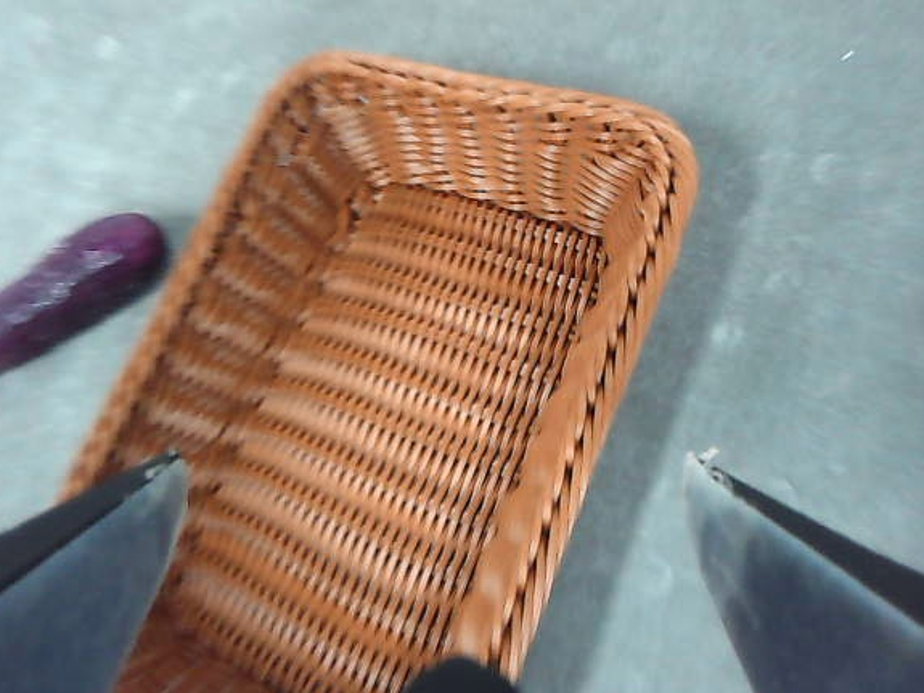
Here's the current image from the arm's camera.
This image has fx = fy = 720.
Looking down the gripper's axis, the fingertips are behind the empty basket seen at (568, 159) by 7.2 in.
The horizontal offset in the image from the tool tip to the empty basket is 1.9 in to the right.
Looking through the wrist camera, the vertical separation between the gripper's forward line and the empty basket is 1.2 in up.
